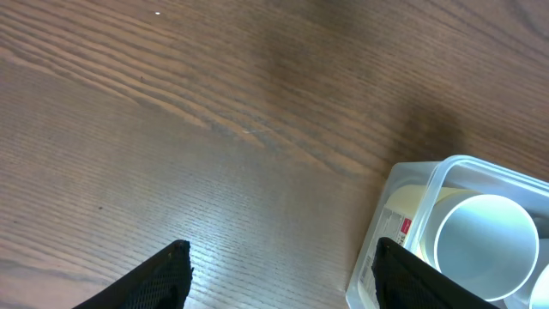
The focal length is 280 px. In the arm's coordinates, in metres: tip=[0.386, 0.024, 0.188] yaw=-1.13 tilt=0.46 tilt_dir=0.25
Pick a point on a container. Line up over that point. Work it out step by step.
Container: at (422, 181)
Going straight down, the gripper lands at: (257, 185)
Gap right in the picture ≈ 0.131 m
Gap up in the picture ≈ 0.013 m
Picture right, in the arm's axes = (cos(yaw), sin(yaw)) = (cos(-1.13), sin(-1.13)) = (0.427, -0.904)
Picture up, in the arm's axes = (-sin(yaw), cos(yaw)) = (0.904, 0.427)
Move = gap right * picture right + gap up * picture up = 0.131 * (0.427, -0.904) + 0.013 * (0.904, 0.427) = (0.068, -0.113) m
Target = tip + move = (0.386, 0.024) + (0.068, -0.113) = (0.454, -0.089) m
Distance to move = sqrt(0.068^2 + (-0.113)^2) = 0.132 m
Lined up before the move (within 0.02 m)? 0.132 >= 0.02, so no
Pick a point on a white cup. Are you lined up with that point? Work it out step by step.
White cup: at (479, 243)
Going straight down, the gripper lands at: (257, 185)
Gap right in the picture ≈ 0.186 m
Gap up in the picture ≈ -0.039 m
Picture right, in the arm's axes = (cos(yaw), sin(yaw)) = (cos(-1.13), sin(-1.13)) = (0.427, -0.904)
Picture up, in the arm's axes = (-sin(yaw), cos(yaw)) = (0.904, 0.427)
Move = gap right * picture right + gap up * picture up = 0.186 * (0.427, -0.904) + (-0.039) * (0.904, 0.427) = (0.044, -0.185) m
Target = tip + move = (0.386, 0.024) + (0.044, -0.185) = (0.430, -0.161) m
Distance to move = sqrt(0.044^2 + (-0.185)^2) = 0.190 m
Lined up (within 0.02 m)? 0.190 >= 0.02, so no
